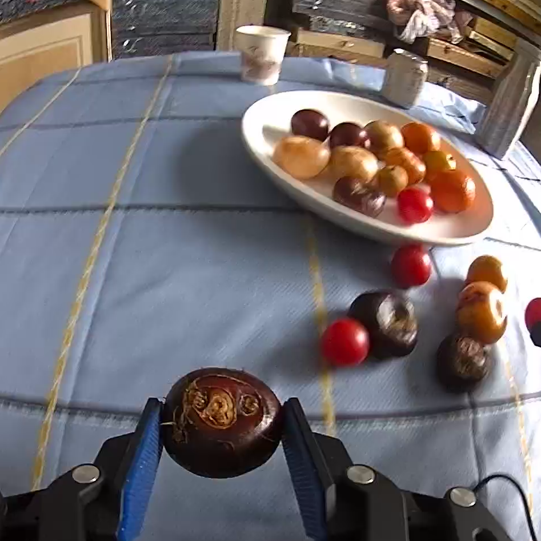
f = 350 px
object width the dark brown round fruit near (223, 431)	4.0 centimeters
